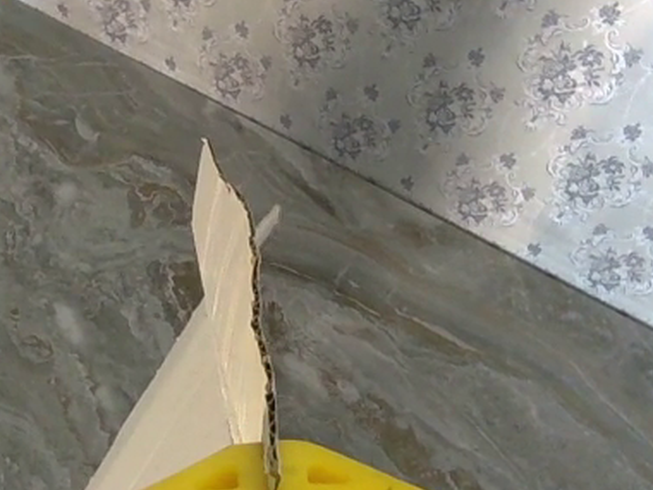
Query: What depth would a depth sensor at the camera report for pixel 471,93? (in inches)
Result: 19.6 in
Query: What is the direct line distance between pixel 609,442 and pixel 133,250? (in inches)
Result: 14.1 in
Query: So how far away from us is pixel 609,442 in this picture? (in inches)
Result: 19.2 in
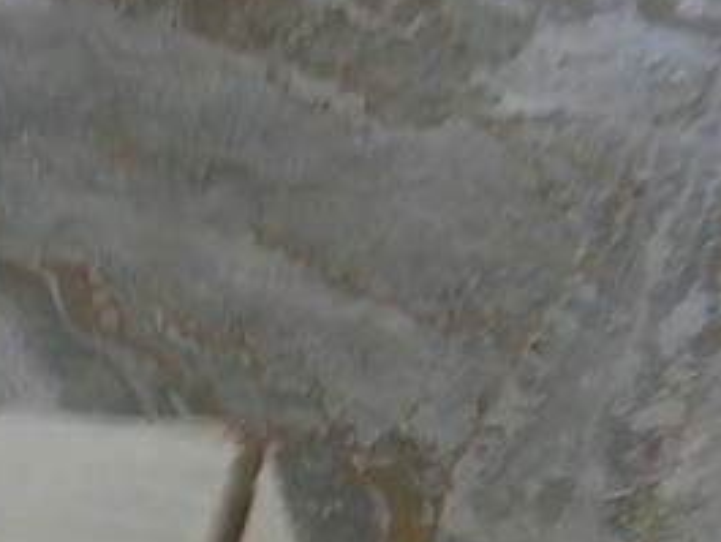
Query: What depth would a depth sensor at the camera report for pixel 63,104? (in inches)
Result: 11.6 in
Query: What is the direct line distance between pixel 28,254 and pixel 325,238? (in inches)
Result: 3.1 in
Query: So how far away from us is pixel 550,34 in this picture? (in inches)
Result: 11.2 in
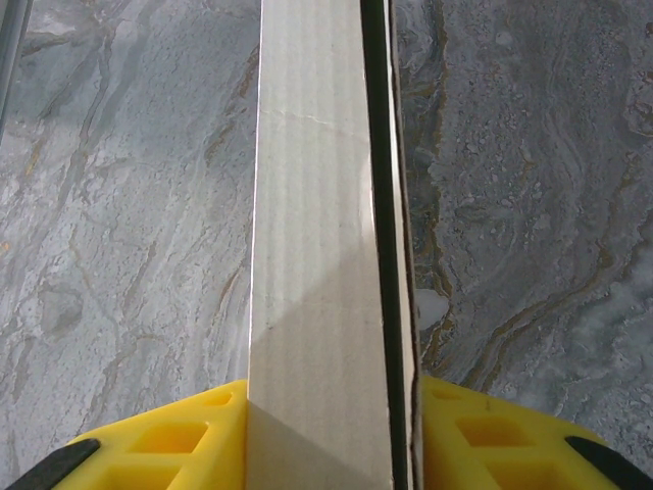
Query: What depth would a depth sensor at the camera report for pixel 342,163? (in inches)
Result: 3.0 in
Query: What is the direct line distance between pixel 6,192 and pixel 144,417? (in inches)
Result: 11.5 in
Query: So how far away from us is pixel 312,250 in this picture? (in inches)
Result: 2.8 in
